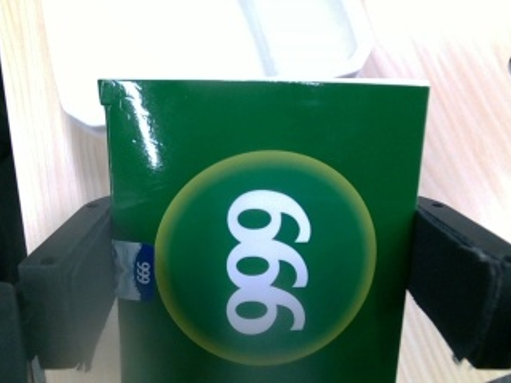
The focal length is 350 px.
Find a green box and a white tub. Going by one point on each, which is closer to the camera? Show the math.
Green box: at (262, 240), depth ≈ 8.3 cm
White tub: at (211, 48), depth ≈ 33.1 cm
Depths: 8.3 < 33.1
Answer: green box
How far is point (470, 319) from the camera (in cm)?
6.9
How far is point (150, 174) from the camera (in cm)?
8.2
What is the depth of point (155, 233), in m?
0.08
